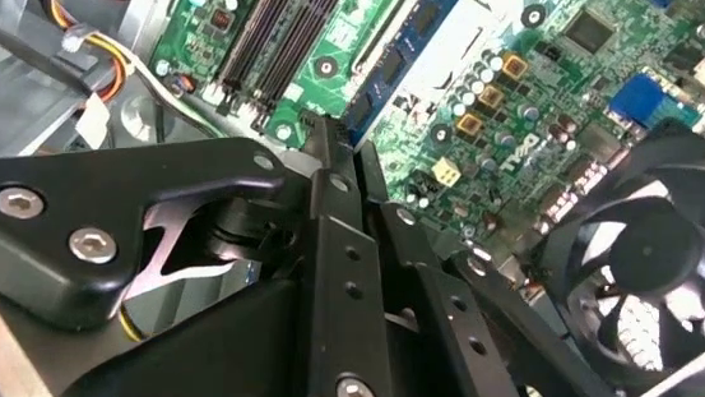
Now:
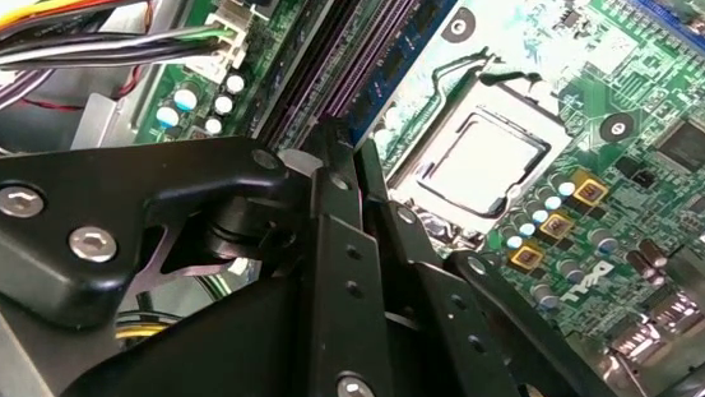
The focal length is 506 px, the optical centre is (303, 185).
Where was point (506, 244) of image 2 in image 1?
[454, 115]
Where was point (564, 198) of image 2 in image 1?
[496, 73]
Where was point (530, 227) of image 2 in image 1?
[471, 97]
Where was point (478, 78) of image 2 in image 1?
out of view
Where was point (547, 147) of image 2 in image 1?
[480, 29]
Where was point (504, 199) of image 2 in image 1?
[450, 73]
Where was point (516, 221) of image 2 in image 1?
[460, 94]
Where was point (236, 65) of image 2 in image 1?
out of view
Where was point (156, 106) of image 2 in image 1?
out of view
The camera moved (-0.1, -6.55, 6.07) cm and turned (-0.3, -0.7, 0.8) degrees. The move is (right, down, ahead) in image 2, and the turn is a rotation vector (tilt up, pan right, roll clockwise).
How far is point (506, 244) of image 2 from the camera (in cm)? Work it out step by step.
In image 1: (454, 115)
Lens distortion: small
With the camera's turn undone = (454, 115) rotated by (0.3, 0.7, -0.8) degrees = (460, 110)
Parallax in y = 110 - 244 = -134 px
Pixels from centre = 110 - 185 = -75 px
Depth = (focal length · move down - pixels from centre · move ahead) / parallax = (506 · (-6.55) - (-75) · 6.07) / (-134) = (-3314.3 - (-455.25)) / (-134) = -2859.05 / (-134) = 21.3 cm
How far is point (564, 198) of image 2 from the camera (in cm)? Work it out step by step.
In image 1: (496, 73)
Lens distortion: small
With the camera's turn undone = (496, 73) rotated by (0.3, 0.7, -0.8) degrees = (502, 67)
Parallax in y = 67 - 198 = -131 px
Pixels from centre = 67 - 185 = -118 px
Depth = (focal length · move down - pixels from centre · move ahead) / parallax = (506 · (-6.55) - (-118) · 6.07) / (-131) = (-3314.3 - (-716.26)) / (-131) = -2598.04 / (-131) = 19.8 cm
